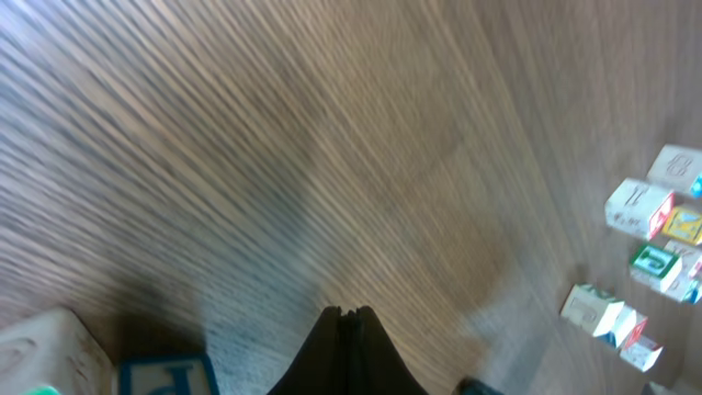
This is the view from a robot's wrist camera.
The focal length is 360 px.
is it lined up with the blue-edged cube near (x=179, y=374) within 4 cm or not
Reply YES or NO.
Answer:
NO.
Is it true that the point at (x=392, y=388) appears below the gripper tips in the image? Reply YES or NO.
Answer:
YES.
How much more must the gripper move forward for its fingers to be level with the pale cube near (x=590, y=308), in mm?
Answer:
146
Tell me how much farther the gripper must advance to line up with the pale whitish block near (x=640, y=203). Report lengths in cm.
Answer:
16
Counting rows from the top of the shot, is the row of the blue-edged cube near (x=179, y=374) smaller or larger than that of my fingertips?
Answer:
Larger.
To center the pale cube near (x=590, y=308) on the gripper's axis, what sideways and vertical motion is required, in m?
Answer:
right: 0.19 and down: 0.13
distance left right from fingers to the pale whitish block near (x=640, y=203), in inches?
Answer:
right: 8
